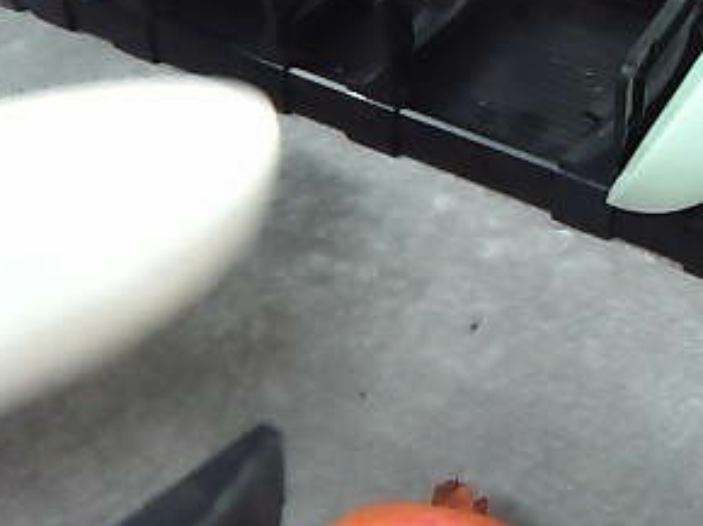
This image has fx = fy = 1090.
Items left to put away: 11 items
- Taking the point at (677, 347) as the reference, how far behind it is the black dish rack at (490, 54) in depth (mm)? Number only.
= 96
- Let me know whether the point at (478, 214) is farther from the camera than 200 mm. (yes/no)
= yes
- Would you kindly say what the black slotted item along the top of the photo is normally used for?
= Probably holding or drying dishes
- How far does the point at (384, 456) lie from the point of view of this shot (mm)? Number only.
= 346
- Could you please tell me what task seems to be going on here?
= It looks like dishes are being handled near a black rack, possibly to load or unload it.
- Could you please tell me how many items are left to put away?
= 11 items
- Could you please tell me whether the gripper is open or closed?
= I can't tell for sure, because too little of the gripper is clearly in view.
